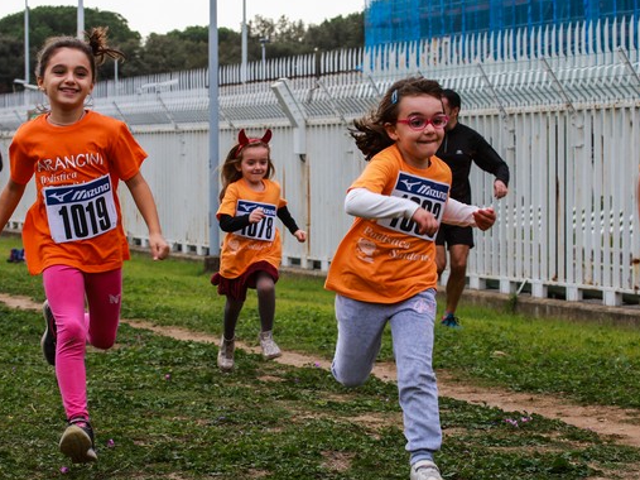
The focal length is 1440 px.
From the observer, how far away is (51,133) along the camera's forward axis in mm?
7129

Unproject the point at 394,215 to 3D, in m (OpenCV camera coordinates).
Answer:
(0.32, -0.10, 6.10)

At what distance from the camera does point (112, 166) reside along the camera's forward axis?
23.8ft

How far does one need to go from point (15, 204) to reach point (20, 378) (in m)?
2.59

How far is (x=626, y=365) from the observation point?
34.2 feet

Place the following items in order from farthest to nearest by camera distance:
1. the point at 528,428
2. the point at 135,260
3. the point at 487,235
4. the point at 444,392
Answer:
the point at 135,260
the point at 487,235
the point at 444,392
the point at 528,428

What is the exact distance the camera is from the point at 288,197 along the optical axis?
20.5m

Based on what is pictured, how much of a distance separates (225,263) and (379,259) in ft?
13.4

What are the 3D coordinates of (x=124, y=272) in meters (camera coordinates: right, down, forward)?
(-2.91, 0.48, 21.43)

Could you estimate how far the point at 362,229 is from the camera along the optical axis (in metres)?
6.59

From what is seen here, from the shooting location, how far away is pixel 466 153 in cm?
1275

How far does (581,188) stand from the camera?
14.4 metres

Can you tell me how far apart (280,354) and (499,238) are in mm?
5557

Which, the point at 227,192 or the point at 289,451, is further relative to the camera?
the point at 227,192

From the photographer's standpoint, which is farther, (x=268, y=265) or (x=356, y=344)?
(x=268, y=265)

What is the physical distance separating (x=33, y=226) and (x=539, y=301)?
8496 millimetres

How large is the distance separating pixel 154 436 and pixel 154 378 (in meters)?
2.28

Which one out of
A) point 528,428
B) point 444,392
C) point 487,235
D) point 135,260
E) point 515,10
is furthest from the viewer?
point 515,10

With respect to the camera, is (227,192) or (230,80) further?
(230,80)

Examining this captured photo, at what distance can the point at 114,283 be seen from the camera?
287 inches

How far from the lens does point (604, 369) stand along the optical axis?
406 inches

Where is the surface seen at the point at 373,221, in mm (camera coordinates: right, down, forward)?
(241, -83, 6545)

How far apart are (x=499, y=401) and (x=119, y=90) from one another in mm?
19708
